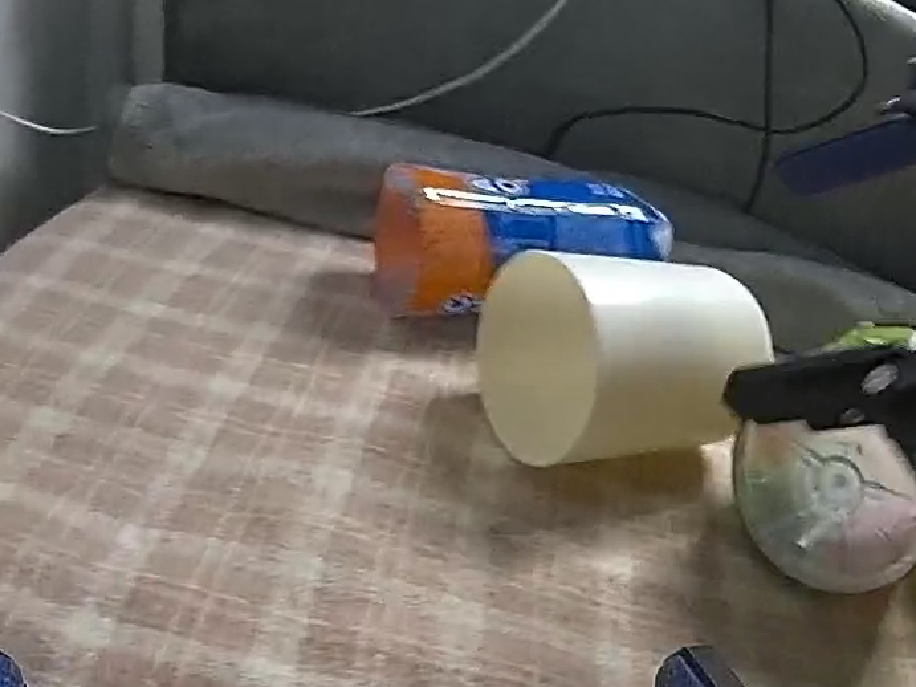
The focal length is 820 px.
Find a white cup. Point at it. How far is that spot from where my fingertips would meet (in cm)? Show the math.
Where the fingertips would meet: pixel (340, 638), depth ≈ 13.1 cm
White cup: pixel (602, 354), depth ≈ 24.1 cm
Ahead = object depth - fingertip depth = 24.1 - 13.1 = 11.0 cm
Right of the fingertips ≈ 8.0 cm
Down from the fingertips ≈ -5.7 cm
Straight-line distance = sqrt(ahead^2 + right^2 + down^2) = sqrt(11.0^2 + 8.0^2 + (-5.7)^2) = 14.7 cm
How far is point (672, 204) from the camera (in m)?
0.395
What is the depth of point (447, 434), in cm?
29.3
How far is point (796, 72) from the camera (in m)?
0.346
